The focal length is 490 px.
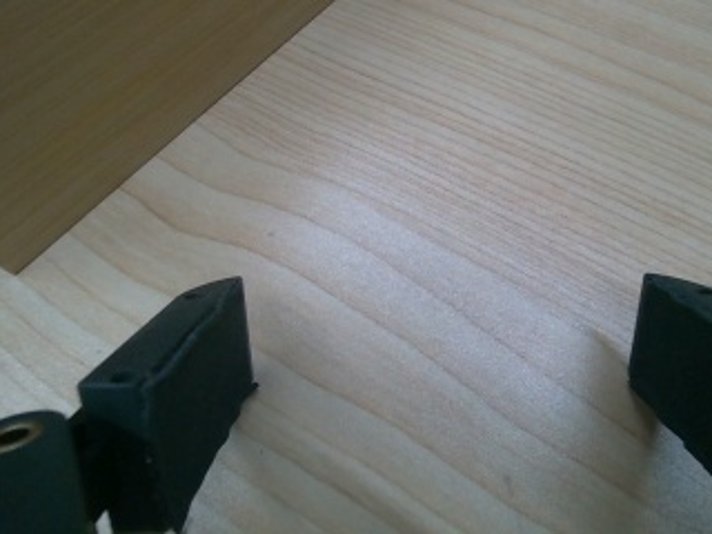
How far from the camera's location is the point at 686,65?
0.454 ft

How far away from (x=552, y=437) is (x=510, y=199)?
0.058m

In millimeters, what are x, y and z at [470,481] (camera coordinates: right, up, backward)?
(22, -41, -90)

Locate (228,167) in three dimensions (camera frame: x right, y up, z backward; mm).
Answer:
(-34, 26, -131)

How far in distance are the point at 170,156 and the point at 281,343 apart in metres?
0.064

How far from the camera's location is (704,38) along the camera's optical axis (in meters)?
0.144

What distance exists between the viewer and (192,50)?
0.422 feet

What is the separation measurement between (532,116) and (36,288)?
133mm

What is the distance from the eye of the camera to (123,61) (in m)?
0.115

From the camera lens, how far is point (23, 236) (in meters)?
0.117

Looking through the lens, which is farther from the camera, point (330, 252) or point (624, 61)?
point (624, 61)

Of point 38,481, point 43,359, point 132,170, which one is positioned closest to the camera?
point 38,481

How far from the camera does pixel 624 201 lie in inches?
4.60

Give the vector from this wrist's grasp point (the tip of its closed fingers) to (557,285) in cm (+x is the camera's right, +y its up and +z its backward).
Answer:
(2.8, 0.2, 0.4)

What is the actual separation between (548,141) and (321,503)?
105mm

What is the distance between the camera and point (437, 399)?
0.320ft

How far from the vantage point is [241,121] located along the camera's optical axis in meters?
0.140

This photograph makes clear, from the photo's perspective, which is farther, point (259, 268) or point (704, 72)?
point (704, 72)

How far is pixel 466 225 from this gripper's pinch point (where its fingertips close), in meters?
0.020

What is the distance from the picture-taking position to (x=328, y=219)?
121 mm

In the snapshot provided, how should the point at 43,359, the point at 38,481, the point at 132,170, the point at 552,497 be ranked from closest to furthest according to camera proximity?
the point at 38,481 < the point at 552,497 < the point at 43,359 < the point at 132,170

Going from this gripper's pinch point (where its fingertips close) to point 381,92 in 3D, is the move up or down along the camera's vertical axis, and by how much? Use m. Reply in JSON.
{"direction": "up", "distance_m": 0.058}

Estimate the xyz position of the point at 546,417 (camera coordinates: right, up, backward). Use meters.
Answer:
(0.038, -0.030, -0.094)

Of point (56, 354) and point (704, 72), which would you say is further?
point (704, 72)

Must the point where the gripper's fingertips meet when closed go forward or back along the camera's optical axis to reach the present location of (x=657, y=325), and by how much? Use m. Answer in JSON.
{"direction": "back", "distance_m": 0.036}

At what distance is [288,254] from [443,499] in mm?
63
